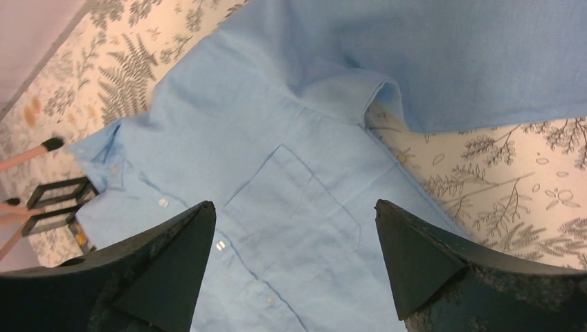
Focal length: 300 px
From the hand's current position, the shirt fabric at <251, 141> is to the left.
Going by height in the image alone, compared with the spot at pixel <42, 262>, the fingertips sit higher.
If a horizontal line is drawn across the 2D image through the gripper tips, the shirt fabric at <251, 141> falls above it.
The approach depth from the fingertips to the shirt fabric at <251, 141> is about 15.1 centimetres.
